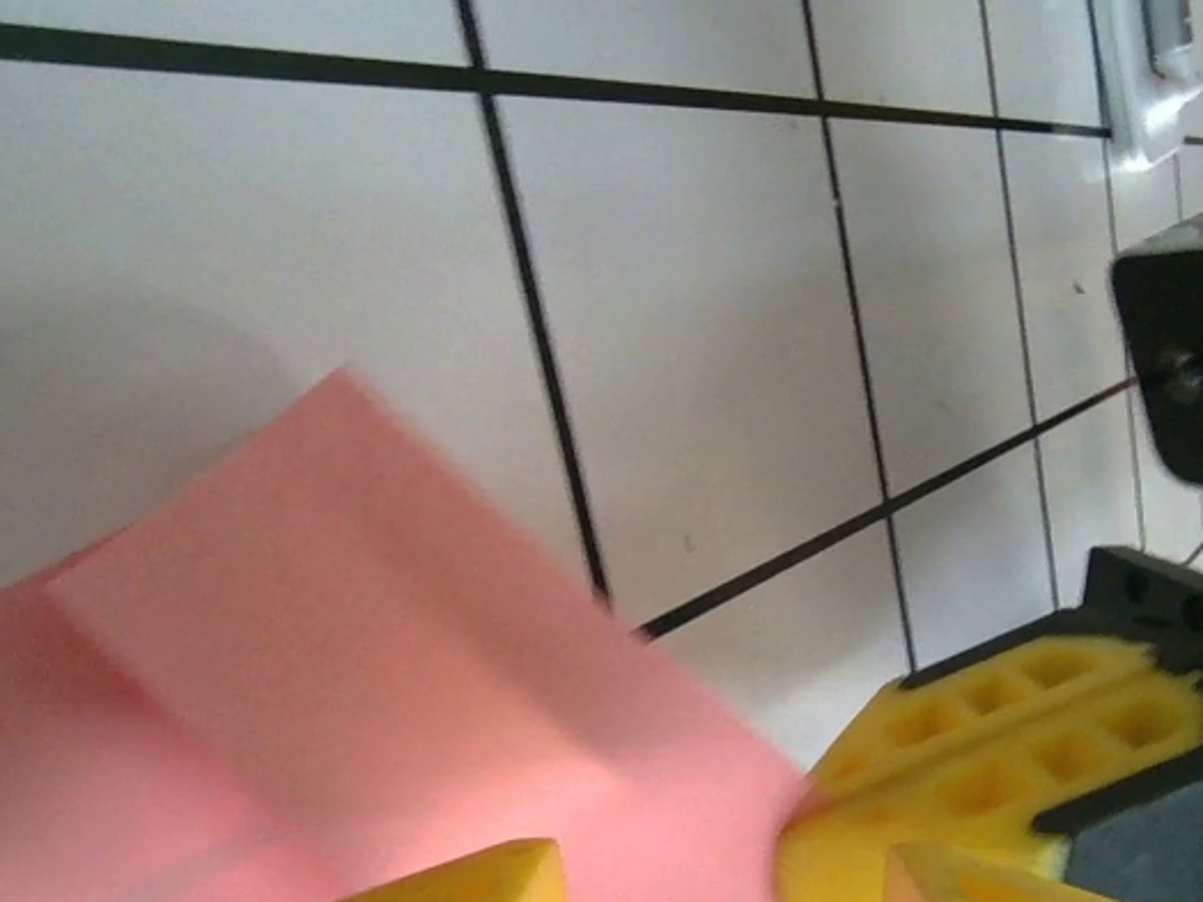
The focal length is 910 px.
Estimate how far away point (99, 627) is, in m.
0.108
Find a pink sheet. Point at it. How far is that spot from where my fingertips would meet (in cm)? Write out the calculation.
Where the fingertips would meet: pixel (721, 886), depth ≈ 9.4 cm
Pink sheet: pixel (382, 694), depth ≈ 12.0 cm
Ahead = object depth - fingertip depth = 12.0 - 9.4 = 2.6 cm
Right of the fingertips ≈ -4.5 cm
Down from the fingertips ≈ -1.6 cm
Total distance = sqrt(ahead^2 + right^2 + down^2) = sqrt(2.6^2 + (-4.5)^2 + (-1.6)^2) = 5.4 cm
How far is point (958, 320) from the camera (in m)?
0.270
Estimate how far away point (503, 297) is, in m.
0.152
